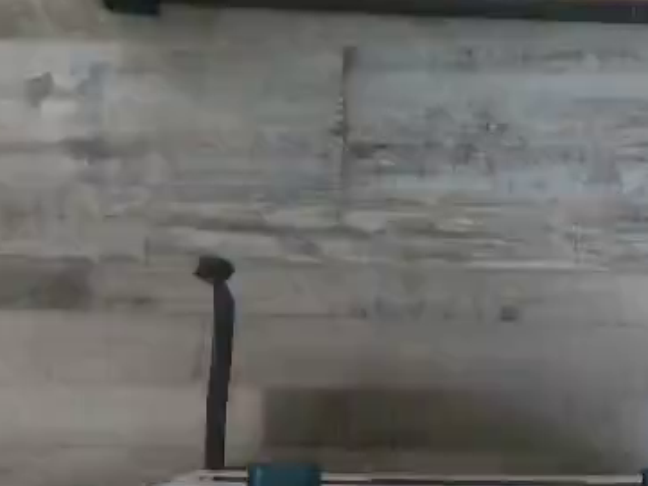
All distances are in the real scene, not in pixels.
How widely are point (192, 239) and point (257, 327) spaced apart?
100mm

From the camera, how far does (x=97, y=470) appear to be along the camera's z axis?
99.6 centimetres

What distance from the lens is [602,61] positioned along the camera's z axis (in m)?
0.98

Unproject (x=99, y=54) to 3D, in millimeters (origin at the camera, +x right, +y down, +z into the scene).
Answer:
(-204, -171, 1031)

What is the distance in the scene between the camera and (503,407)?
964 mm

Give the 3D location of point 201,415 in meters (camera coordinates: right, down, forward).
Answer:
(-0.112, 0.158, 0.991)

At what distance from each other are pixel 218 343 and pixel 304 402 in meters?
0.10

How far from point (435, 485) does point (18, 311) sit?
1.631ft

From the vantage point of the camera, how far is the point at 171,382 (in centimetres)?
99.7

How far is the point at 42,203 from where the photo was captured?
40.29 inches

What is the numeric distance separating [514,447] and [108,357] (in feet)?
1.25

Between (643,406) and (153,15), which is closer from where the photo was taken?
(643,406)

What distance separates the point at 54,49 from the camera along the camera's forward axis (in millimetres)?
1035

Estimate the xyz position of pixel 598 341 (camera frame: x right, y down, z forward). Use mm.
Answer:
(248, 89, 961)

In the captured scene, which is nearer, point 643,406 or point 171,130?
point 643,406

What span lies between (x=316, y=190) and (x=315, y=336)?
0.436 feet

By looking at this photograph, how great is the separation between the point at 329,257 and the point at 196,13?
0.26 metres

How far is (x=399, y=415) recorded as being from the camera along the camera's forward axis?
3.192 feet

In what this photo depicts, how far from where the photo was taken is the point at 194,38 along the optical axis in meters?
1.02

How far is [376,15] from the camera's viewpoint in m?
1.01
